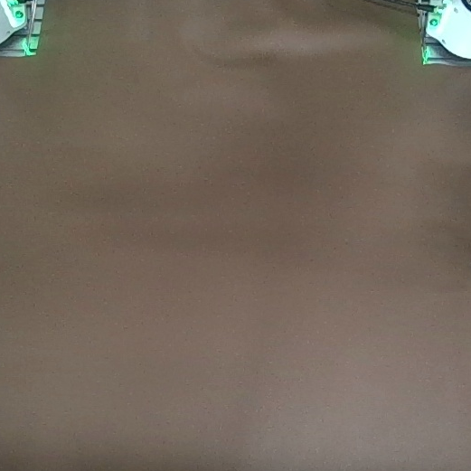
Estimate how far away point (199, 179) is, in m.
1.16
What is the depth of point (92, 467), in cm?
98.6
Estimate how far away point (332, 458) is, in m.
0.99
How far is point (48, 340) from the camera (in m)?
1.06
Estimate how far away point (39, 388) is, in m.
1.03
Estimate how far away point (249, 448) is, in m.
1.00
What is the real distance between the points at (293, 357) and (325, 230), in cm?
25.3
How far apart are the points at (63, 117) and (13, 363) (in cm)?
50.2
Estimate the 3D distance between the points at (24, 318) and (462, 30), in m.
1.03
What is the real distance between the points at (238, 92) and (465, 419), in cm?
75.4
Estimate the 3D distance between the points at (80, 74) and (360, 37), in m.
0.60
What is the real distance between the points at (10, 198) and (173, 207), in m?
0.32
